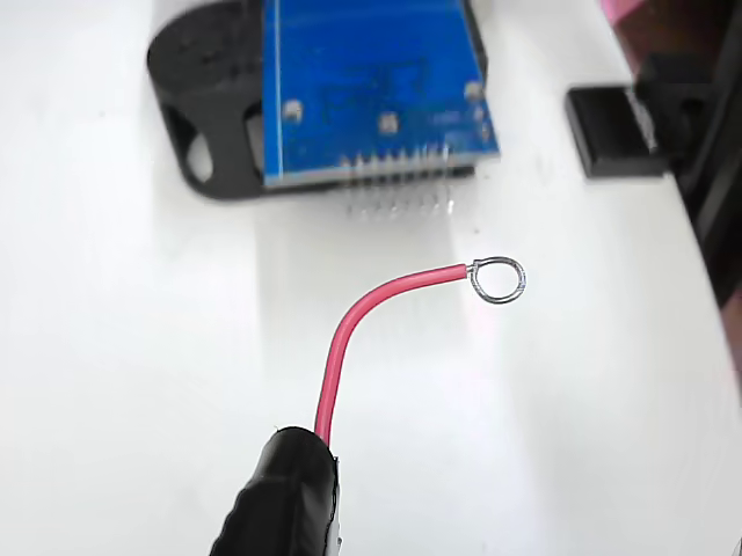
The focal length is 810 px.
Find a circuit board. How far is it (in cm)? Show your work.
Position in the image: (375, 83)
Edges: (263, 94), (482, 85)
Size in pixels = sqrt((482 - 263)^2 + (94 - 85)^2) = 219 px
Actual size: about 8.6 cm
Distance = focal length * actual size / size in pixels = 810 * 8.6 / 219 = 31.8 cm
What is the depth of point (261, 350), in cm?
33.2
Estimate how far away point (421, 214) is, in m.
0.365
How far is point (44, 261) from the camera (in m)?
0.361
